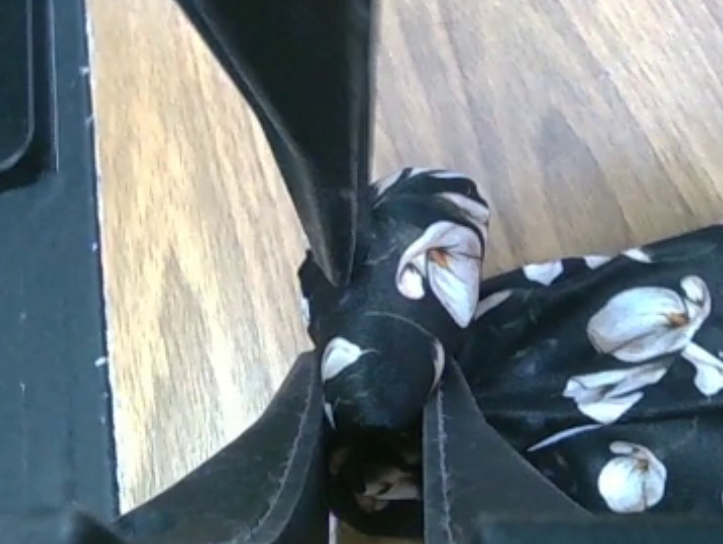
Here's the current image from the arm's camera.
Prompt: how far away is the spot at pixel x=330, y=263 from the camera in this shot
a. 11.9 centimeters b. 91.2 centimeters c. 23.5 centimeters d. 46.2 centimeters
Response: a. 11.9 centimeters

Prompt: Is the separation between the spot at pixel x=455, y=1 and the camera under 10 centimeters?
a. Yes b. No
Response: b. No

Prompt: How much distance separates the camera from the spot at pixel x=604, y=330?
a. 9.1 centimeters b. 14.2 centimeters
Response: b. 14.2 centimeters

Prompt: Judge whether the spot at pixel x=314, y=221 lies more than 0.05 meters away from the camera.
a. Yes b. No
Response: a. Yes

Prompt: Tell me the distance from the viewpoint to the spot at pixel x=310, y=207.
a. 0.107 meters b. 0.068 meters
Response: a. 0.107 meters

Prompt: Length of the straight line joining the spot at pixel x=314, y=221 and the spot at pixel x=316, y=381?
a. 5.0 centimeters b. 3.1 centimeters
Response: b. 3.1 centimeters

